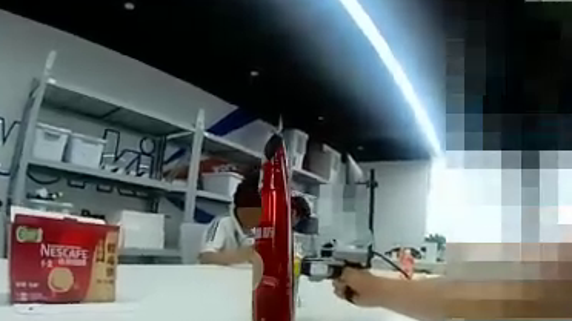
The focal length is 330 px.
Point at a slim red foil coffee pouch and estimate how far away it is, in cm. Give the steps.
Pixel: (272, 295)
Endpoints: (254, 315), (292, 316)
Apparent size = sqrt((292 - 254)^2 + (316 - 315)^2) = 38 px
Actual size ≈ 1.2 cm
Distance from the camera = focal length * actual size / apparent size = 330 * 1.2 / 38 = 10.4 cm
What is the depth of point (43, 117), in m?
2.109
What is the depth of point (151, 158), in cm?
312.3
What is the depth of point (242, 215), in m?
1.928
